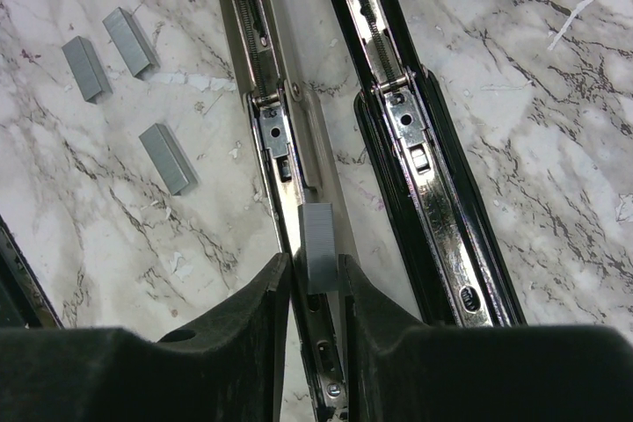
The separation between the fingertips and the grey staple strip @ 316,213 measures two centimetres.
